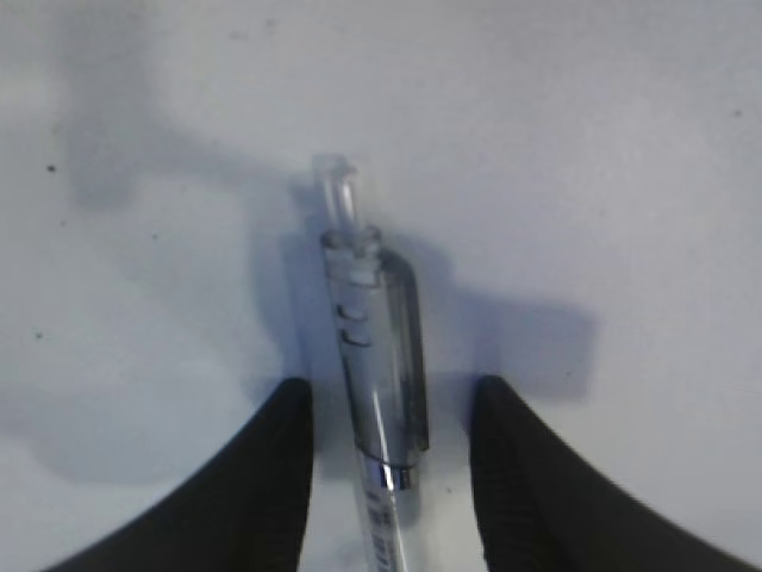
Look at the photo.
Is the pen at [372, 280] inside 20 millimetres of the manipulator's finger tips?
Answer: no
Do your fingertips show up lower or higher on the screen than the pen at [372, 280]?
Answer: lower
